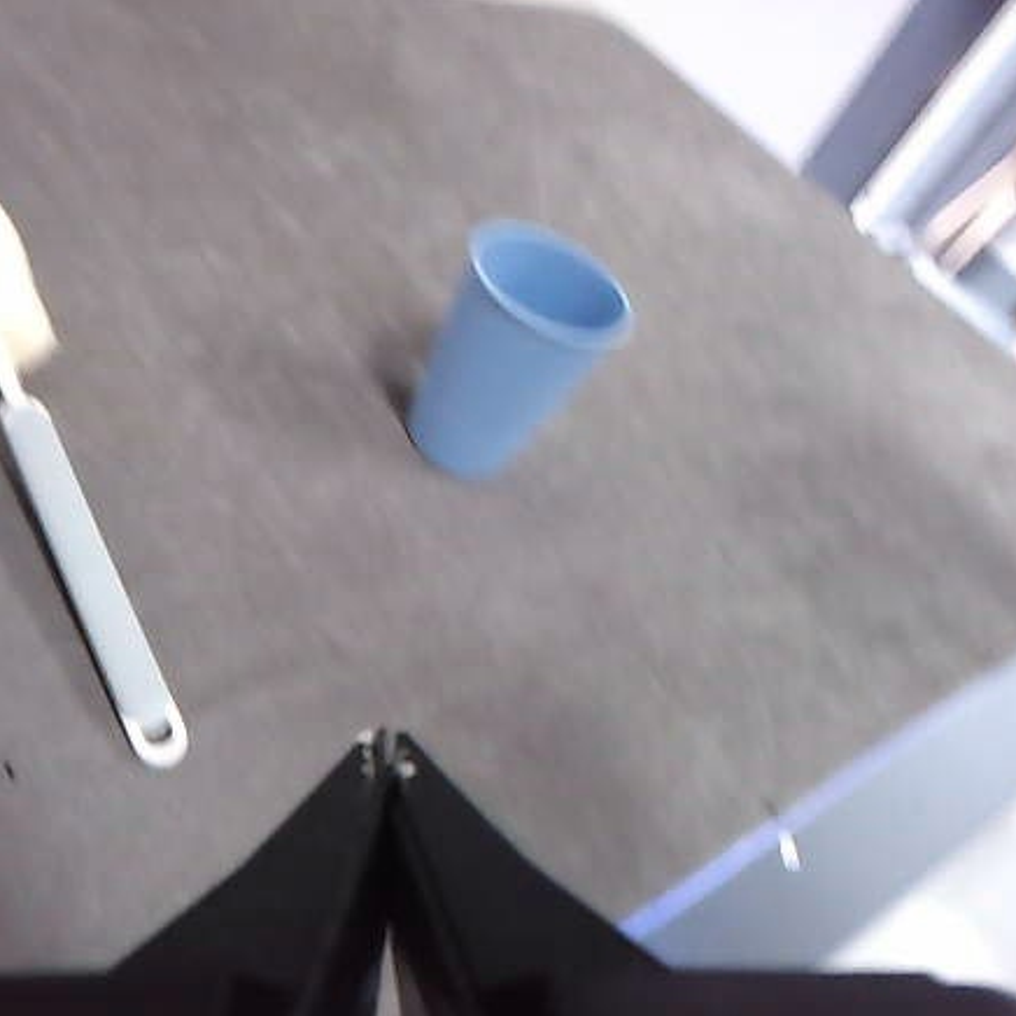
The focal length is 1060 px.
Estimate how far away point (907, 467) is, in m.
0.72
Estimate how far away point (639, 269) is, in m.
0.77
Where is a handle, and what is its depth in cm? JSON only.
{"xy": [152, 728], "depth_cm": 37.7}
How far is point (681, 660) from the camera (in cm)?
51.3
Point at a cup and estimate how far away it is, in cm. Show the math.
Location: (504, 374)
Endpoints: (481, 477), (565, 240)
Size in the image = √((565 − 481)² + (477 − 240)²) = 251 px
True size ≈ 12.2 cm
Depth = focal length × true size / size in the image = 1060 × 12.2 / 251 = 51.5 cm
